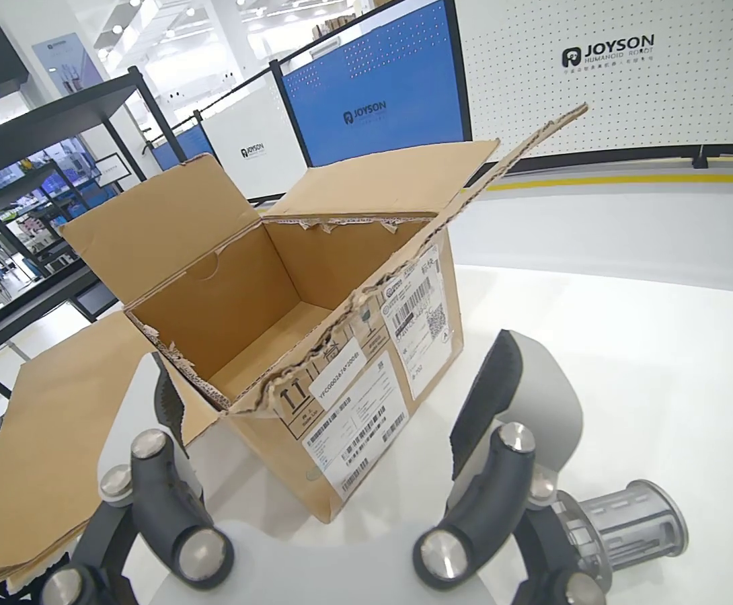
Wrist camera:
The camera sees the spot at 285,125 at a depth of nine feet.
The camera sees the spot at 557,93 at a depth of six feet.
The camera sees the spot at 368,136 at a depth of eight feet.
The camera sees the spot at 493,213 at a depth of six feet.
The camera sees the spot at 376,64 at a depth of seven feet.
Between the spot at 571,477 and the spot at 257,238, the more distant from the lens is the spot at 257,238.
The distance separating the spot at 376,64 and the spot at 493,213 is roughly four feet.
